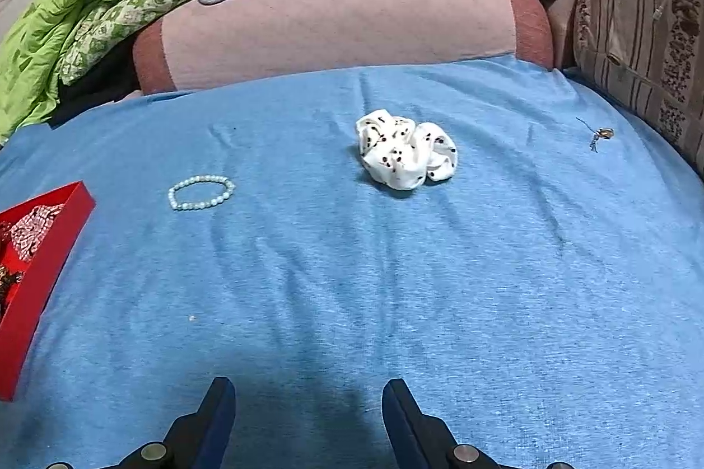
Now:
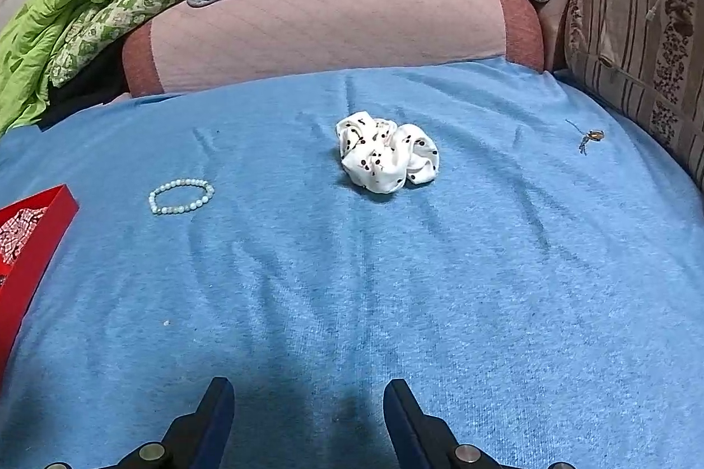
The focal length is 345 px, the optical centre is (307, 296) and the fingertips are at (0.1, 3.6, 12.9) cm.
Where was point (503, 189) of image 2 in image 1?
[518, 186]
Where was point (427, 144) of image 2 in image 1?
[445, 142]
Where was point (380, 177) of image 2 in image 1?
[401, 174]
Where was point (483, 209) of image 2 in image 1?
[500, 206]
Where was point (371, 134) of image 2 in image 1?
[391, 131]
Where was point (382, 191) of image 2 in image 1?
[403, 187]
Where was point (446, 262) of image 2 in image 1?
[466, 258]
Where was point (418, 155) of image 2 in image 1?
[437, 153]
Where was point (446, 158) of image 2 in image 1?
[462, 156]
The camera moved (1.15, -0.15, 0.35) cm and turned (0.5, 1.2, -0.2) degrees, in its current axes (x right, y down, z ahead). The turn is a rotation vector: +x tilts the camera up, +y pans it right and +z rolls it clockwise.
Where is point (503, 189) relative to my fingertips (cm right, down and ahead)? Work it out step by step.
In image 1: (518, 186)
Lens distortion: too large to triangulate
Depth by eye ≈ 23.8 cm
Right of the camera ≈ 15.9 cm
Down from the camera ≈ -8.7 cm
From the fingertips = (right, down, depth) - fingertips = (15.9, -8.7, 23.8) - (0.1, 3.6, 12.9) = (15.8, -12.3, 10.9) cm
Would the fingertips close on that exact spot? no
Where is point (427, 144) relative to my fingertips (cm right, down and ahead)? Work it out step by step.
In image 1: (445, 142)
Lens distortion: too large to triangulate
Depth by eye ≈ 22.3 cm
Right of the camera ≈ 8.7 cm
Down from the camera ≈ -11.1 cm
From the fingertips = (right, down, depth) - fingertips = (8.7, -11.1, 22.3) - (0.1, 3.6, 12.9) = (8.6, -14.7, 9.4) cm
Would the fingertips close on that exact spot? no
